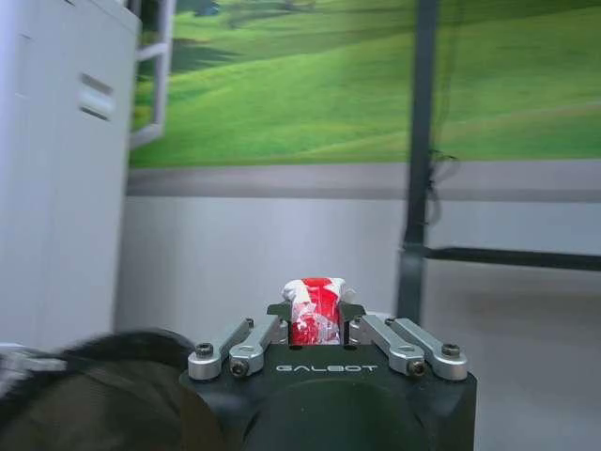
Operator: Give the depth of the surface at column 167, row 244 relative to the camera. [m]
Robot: The depth is 1.055 meters.
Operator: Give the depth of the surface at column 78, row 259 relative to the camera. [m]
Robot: The depth is 0.711 meters.
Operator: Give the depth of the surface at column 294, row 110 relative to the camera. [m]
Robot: The depth is 0.934 meters.
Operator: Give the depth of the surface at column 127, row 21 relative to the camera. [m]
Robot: The depth is 0.790 meters.
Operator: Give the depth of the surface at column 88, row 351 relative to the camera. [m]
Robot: The depth is 0.404 meters.
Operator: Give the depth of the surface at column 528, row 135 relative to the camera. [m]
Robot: The depth is 0.738 meters.
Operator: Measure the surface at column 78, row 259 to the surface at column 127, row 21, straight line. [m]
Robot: Approximately 0.520 meters.
